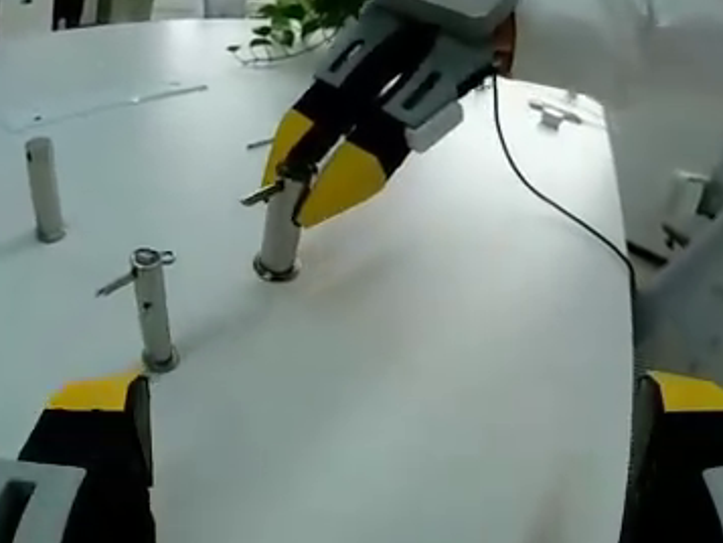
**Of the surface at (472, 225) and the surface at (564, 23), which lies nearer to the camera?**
the surface at (564, 23)

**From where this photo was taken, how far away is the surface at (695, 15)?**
18 cm

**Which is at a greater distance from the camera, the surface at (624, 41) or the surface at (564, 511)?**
the surface at (624, 41)

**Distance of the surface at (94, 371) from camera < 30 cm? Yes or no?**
yes

